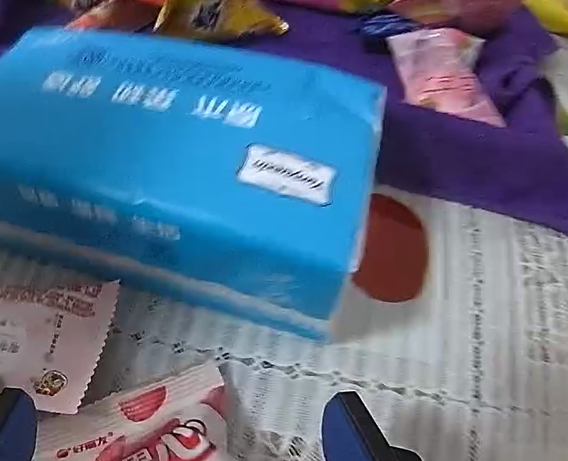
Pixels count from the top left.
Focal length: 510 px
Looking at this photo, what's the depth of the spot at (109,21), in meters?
Roughly 0.268 meters.
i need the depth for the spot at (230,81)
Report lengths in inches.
Somewhere near 6.6 inches.
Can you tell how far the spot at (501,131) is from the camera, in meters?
The depth is 0.208 meters.
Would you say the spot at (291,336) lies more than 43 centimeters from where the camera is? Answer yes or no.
no
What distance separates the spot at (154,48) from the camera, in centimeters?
17.9 centimeters.
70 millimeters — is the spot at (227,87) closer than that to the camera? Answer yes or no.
no
